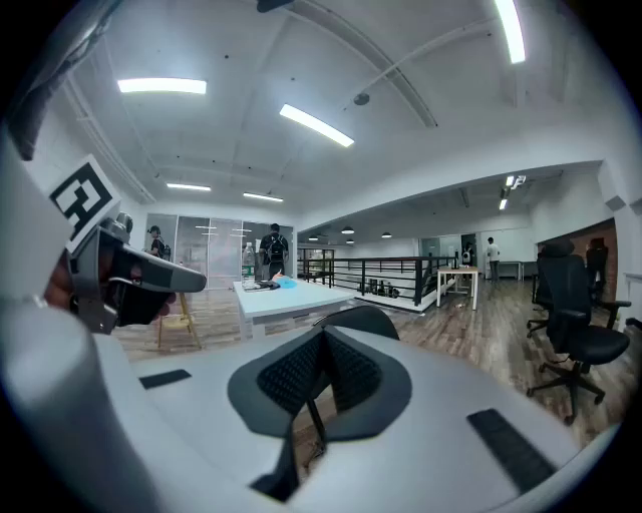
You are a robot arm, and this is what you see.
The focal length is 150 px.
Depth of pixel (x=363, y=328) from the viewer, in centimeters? Approximately 50.4 centimeters.
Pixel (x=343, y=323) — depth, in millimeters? Its depth is about 478 millimeters.
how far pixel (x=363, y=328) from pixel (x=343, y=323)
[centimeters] Looks like 9.0 centimeters.
